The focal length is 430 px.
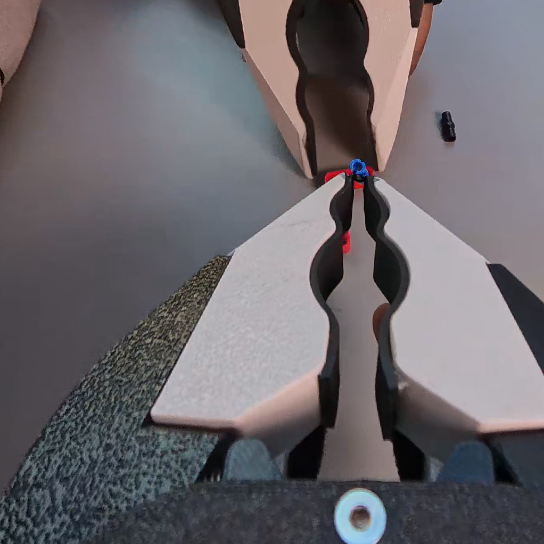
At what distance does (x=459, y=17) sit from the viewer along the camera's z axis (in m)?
0.218

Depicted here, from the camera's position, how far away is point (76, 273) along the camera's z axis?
0.223 m

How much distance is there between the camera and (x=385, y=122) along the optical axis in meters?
0.178

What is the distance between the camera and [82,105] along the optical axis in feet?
0.846

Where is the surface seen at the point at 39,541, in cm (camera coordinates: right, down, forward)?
(-2.6, 3.1, 6.3)

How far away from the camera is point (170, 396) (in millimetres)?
75

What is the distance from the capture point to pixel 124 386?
3.05 inches

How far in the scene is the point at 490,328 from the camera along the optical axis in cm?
7.4

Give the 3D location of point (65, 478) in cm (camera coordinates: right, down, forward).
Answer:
(-2.5, 2.6, 6.8)

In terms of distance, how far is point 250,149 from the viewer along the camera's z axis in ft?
0.730

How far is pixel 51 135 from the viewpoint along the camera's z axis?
255mm
